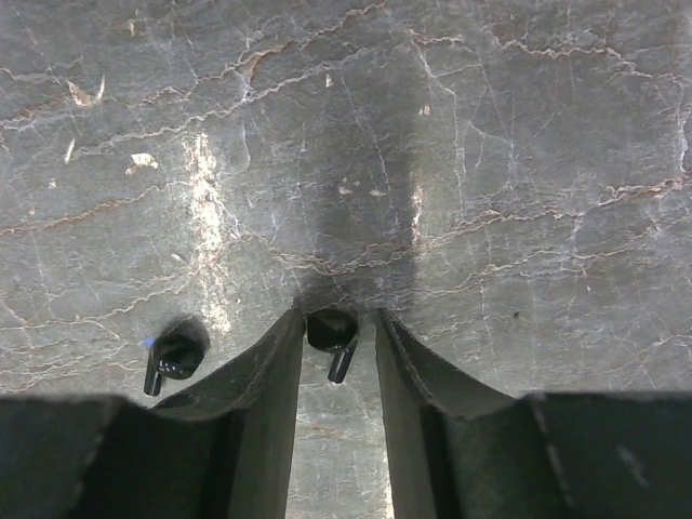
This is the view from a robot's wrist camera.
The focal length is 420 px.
Prompt: Depth reading at the spot at pixel (597, 140)?
A. 19.5 centimeters
B. 13.1 centimeters
Response: B

Prompt: Estimate how far from the lens the spot at pixel (363, 334) is.
A. 15.5 centimeters
B. 10.1 centimeters
C. 23.8 centimeters
Response: A

Prompt: How far does the spot at pixel (319, 148) lie from the point of view of this shot?
A. 13.2 centimeters
B. 21.2 centimeters
Response: A

Prompt: Quick one: depth of the spot at pixel (138, 356)?
A. 42.4 centimeters
B. 9.7 centimeters
C. 15.9 centimeters
D. 25.9 centimeters
Response: C

Prompt: Can you estimate how far the spot at pixel (277, 450) is from the spot at pixel (447, 280)?
A. 3.9 centimeters
B. 8.2 centimeters
Response: B

Prompt: Of the two, the spot at pixel (584, 304) and the spot at pixel (277, 450), which is closest to the camera?
A. the spot at pixel (584, 304)
B. the spot at pixel (277, 450)
Response: B

